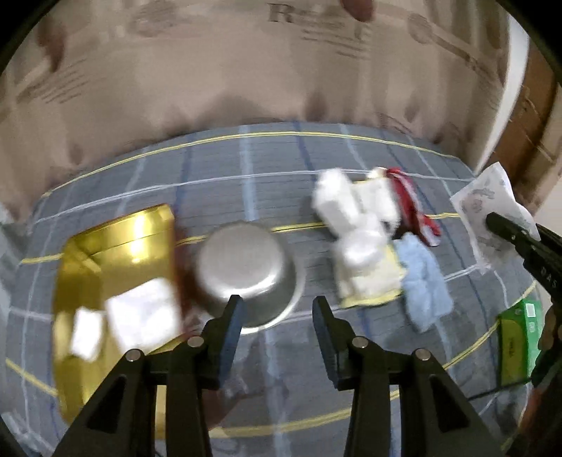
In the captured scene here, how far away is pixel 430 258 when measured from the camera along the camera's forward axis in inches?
8.02

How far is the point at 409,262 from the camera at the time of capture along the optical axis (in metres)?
0.208

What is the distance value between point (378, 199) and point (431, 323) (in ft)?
0.509

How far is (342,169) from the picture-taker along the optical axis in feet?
1.117

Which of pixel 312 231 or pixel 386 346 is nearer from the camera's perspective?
pixel 386 346

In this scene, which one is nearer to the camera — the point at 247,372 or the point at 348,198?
the point at 247,372

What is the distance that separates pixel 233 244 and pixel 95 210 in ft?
0.940

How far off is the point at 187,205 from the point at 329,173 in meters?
0.194

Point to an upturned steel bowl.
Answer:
[246, 267]

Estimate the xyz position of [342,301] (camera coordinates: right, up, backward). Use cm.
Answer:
(6.8, -6.2, -21.2)

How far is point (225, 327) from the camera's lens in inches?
3.39

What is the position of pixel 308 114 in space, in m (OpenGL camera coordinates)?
(0.065, 0.267, -0.393)

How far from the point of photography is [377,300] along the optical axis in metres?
0.200

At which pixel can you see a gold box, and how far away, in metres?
(116,253), 0.229 metres

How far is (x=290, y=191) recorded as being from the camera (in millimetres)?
305

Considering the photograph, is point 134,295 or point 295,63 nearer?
point 134,295

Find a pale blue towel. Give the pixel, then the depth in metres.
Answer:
[425, 281], 0.197 metres

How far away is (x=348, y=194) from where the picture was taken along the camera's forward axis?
0.233 meters

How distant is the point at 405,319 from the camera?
7.93 inches

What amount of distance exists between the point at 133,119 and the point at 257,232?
35.9 centimetres
